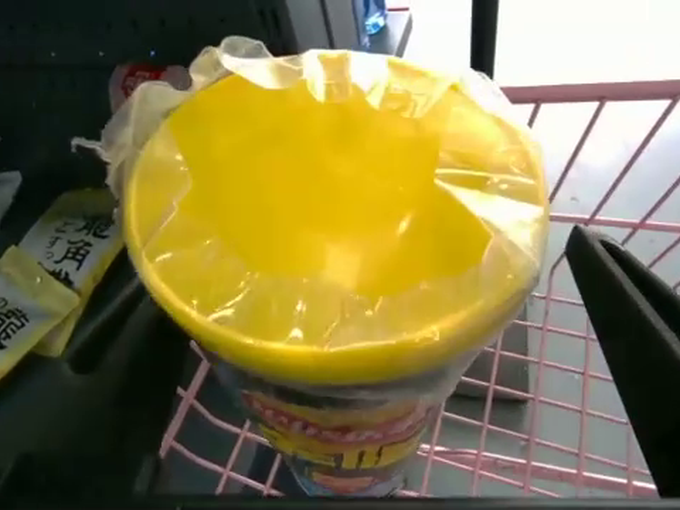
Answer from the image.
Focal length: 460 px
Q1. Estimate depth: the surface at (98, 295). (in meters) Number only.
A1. 0.465

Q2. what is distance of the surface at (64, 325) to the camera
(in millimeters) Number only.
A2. 444

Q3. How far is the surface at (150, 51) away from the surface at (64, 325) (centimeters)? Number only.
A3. 26.4

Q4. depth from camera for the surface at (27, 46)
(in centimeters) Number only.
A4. 39.1

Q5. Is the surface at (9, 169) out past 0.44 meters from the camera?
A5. Yes.

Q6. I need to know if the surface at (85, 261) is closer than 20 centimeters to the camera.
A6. No.

